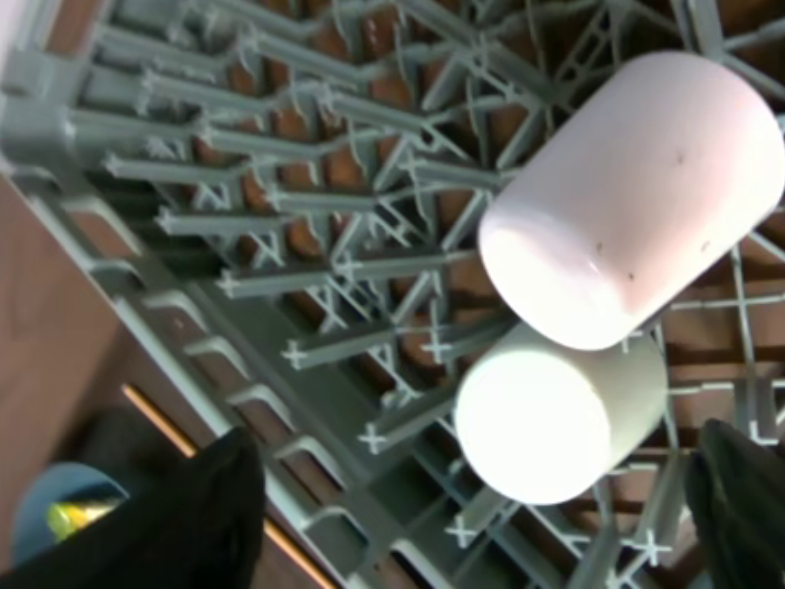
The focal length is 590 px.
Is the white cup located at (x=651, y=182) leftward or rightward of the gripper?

right

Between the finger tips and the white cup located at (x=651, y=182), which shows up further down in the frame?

the finger tips

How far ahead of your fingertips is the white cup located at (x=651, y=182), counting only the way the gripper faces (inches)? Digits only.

3.7

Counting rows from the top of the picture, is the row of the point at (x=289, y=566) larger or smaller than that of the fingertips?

larger

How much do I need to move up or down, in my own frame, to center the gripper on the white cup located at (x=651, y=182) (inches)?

up by 0.8

